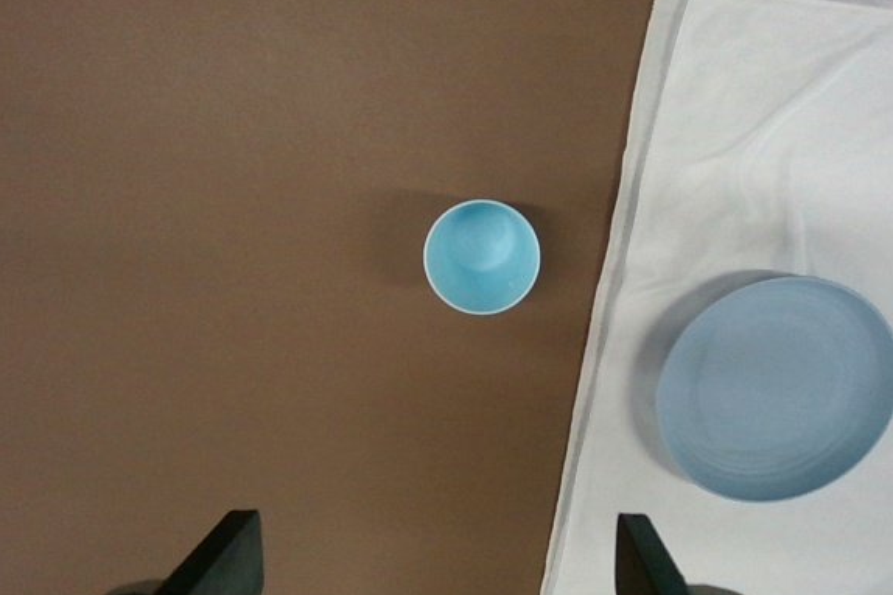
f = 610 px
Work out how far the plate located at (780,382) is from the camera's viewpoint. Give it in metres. 0.498 metres
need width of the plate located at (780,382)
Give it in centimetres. 19.8 centimetres
